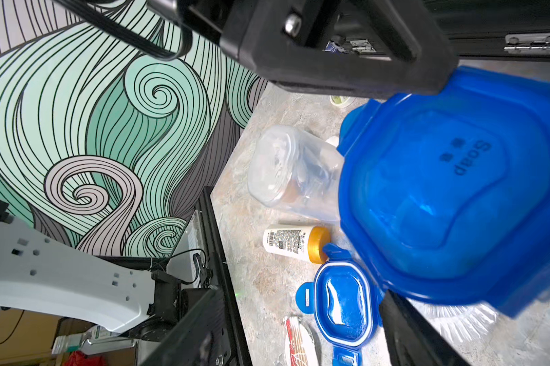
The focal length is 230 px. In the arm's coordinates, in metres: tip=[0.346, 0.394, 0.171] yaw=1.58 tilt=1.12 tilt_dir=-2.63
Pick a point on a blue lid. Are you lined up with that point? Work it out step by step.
Blue lid: pixel (342, 297)
Spot straight below the gripper: (431, 296)
Gap right in the picture: about -0.093 m
Gap up in the picture: about -0.003 m
Picture right, in the arm's axes = (cos(yaw), sin(yaw)) = (cos(1.58), sin(1.58)) = (-0.009, 1.000)
Picture up, in the arm's axes = (-sin(yaw), cos(yaw)) = (-1.000, -0.009)
Move = gap right * picture right + gap up * picture up = -0.093 * (-0.009, 1.000) + (-0.003) * (-1.000, -0.009) = (0.004, -0.093) m
New position = tip + move = (0.346, 0.394) + (0.004, -0.093) = (0.350, 0.301) m
Distance to move = sqrt(0.004^2 + (-0.093)^2) = 0.093 m
Lined up (within 0.02 m)? 0.093 >= 0.02, so no
